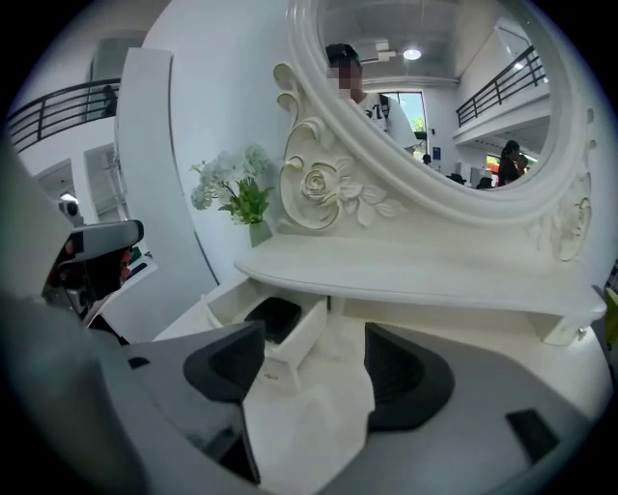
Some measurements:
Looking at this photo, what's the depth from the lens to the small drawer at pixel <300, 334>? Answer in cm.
About 14.0cm
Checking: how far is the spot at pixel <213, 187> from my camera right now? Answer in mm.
About 194mm
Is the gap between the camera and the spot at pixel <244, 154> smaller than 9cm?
No
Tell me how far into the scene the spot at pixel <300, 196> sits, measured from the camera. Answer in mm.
About 252mm
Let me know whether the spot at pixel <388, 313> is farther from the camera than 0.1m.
Yes
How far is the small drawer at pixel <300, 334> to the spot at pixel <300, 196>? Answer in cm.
About 21.7cm
